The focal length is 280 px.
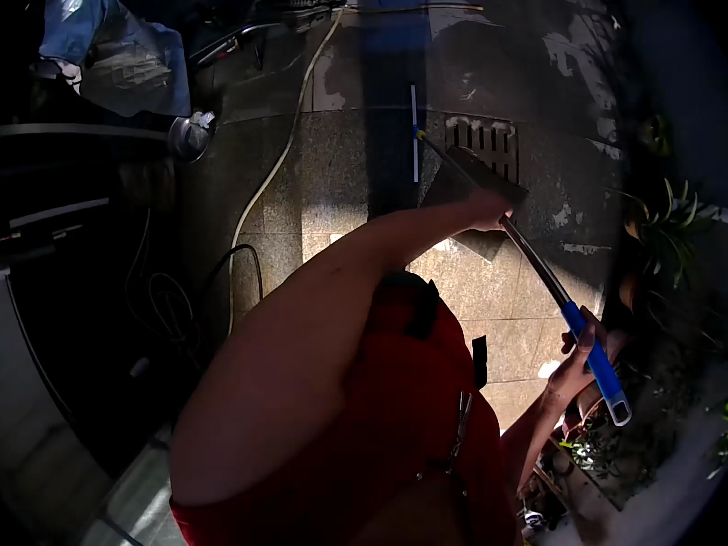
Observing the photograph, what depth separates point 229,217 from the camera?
135.5cm

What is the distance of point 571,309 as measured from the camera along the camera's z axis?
295 mm

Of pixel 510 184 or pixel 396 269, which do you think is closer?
pixel 396 269

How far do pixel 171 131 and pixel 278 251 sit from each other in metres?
0.96

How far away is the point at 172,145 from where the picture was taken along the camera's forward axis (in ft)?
3.92

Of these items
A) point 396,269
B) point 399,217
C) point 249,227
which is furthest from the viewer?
point 249,227

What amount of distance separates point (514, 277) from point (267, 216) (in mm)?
1351

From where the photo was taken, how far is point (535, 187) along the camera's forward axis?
3.935 ft

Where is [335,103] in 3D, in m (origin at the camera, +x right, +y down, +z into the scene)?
(-0.130, -0.804, 1.152)

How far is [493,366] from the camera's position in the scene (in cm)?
152.7

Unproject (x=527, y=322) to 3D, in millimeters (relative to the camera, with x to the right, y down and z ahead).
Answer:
(972, 303, 1439)

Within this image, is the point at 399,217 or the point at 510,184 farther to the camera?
the point at 510,184

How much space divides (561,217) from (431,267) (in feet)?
2.63

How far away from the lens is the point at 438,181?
4.141ft

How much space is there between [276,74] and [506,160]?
1.27 meters

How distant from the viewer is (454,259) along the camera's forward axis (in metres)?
1.35

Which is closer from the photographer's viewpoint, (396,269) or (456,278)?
(396,269)

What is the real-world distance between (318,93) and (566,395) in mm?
1439

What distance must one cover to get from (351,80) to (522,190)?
1022 mm

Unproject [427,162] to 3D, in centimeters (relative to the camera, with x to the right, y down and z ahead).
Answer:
(30.3, -51.2, 121.7)

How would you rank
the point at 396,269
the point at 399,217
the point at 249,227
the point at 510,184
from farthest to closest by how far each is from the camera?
1. the point at 249,227
2. the point at 510,184
3. the point at 396,269
4. the point at 399,217

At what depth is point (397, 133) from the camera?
1173mm

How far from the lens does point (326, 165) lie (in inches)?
49.64
